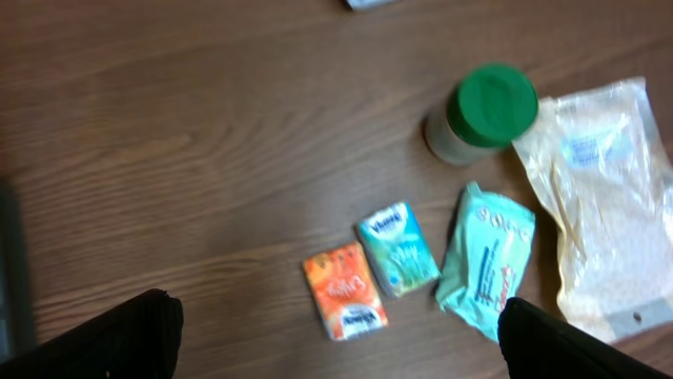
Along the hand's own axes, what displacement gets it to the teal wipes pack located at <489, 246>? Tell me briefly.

Shift 13.7 cm right, 11.0 cm down and 18.5 cm forward.

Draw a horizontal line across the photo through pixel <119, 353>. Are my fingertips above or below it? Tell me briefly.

In the photo, the fingertips are above pixel <119, 353>.

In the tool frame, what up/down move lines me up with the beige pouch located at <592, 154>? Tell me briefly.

It's 3.8 cm down.

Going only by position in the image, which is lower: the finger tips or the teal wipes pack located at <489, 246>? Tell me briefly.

In the image, the finger tips appear lower than the teal wipes pack located at <489, 246>.

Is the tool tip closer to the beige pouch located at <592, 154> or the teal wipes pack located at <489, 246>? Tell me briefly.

Go with the teal wipes pack.

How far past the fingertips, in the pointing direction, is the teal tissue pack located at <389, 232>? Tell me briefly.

About 18.1 cm.

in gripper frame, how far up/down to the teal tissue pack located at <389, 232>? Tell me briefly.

You'd move 9.1 cm down.

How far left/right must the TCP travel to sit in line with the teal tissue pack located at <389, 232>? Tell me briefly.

Approximately 4.5 cm right.

